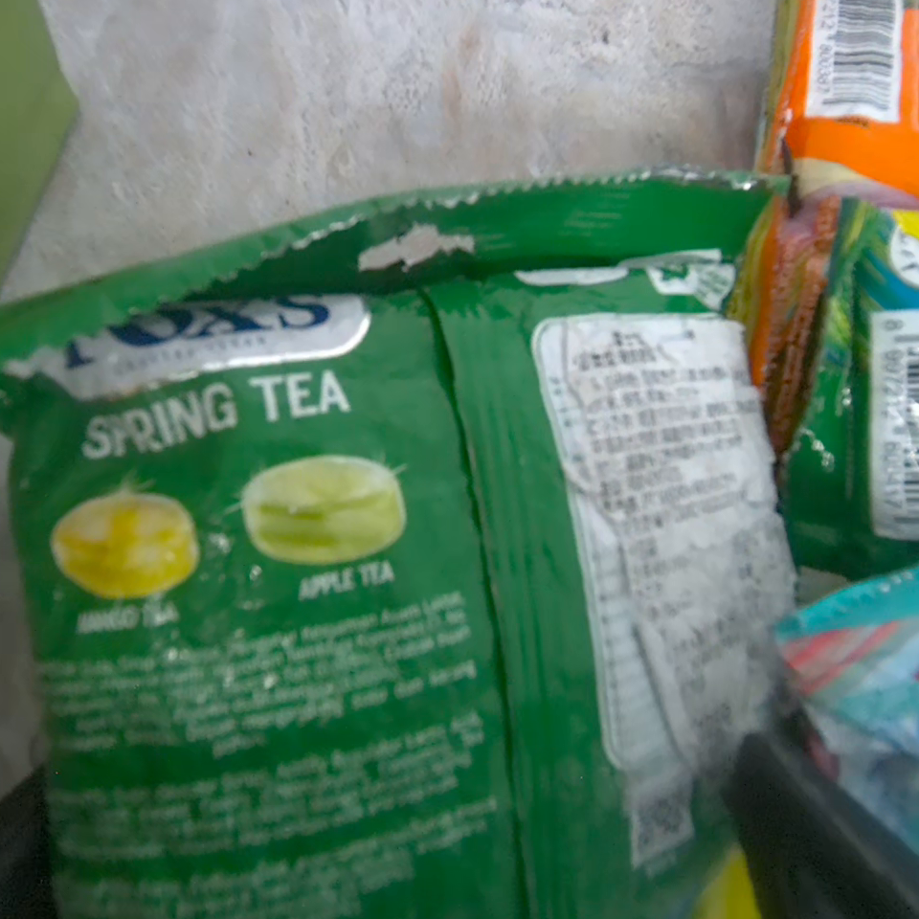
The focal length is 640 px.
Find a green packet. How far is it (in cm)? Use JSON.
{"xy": [397, 526], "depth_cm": 7.6}
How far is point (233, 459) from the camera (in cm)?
7.3
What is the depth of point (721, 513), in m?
0.10
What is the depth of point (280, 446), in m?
0.07
